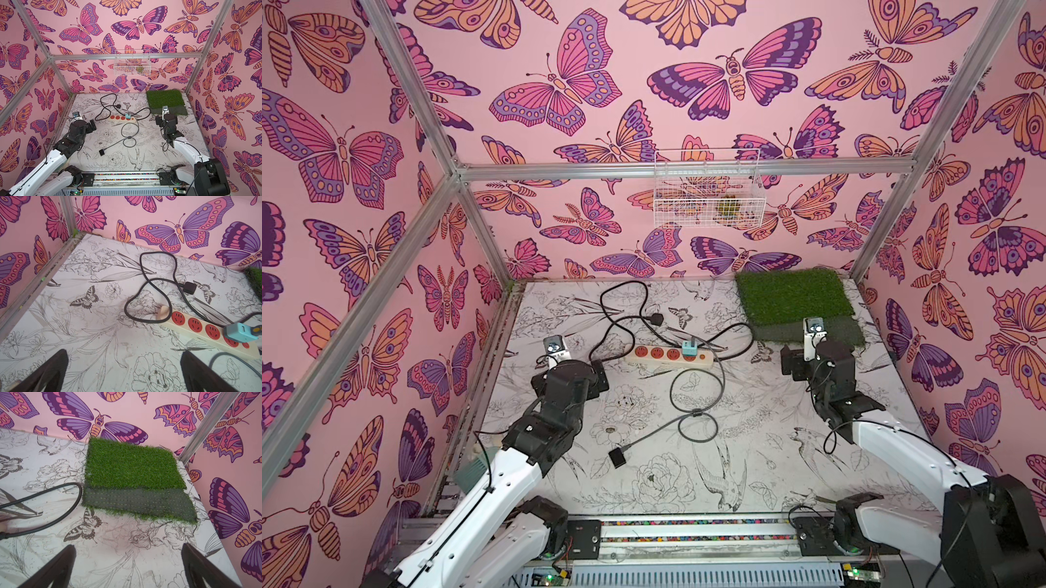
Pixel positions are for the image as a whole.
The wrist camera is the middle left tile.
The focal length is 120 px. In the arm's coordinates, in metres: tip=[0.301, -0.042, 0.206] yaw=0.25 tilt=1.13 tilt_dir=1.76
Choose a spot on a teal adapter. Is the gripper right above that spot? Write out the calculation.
Teal adapter: pixel (240, 332)
Going straight down, the gripper lands at: (113, 374)
Offset right in the picture ≈ 0.271 m
Offset up in the picture ≈ 0.067 m
Picture right, in the arm's axes = (cos(yaw), sin(yaw)) = (cos(0.25), sin(0.25)) = (0.969, 0.247)
Picture up, in the arm's axes = (-sin(yaw), cos(yaw)) = (-0.247, 0.969)
Move = offset right · picture right + offset up · picture up = 0.271 · (0.969, 0.247) + 0.067 · (-0.247, 0.969) = (0.246, 0.132) m
Target = tip + move = (0.301, -0.042) + (0.246, 0.132) = (0.547, 0.090) m
Length of the move = √(0.246² + 0.132²) = 0.279 m
Lined up (within 0.02 m)? 0.279 ≥ 0.02, so no
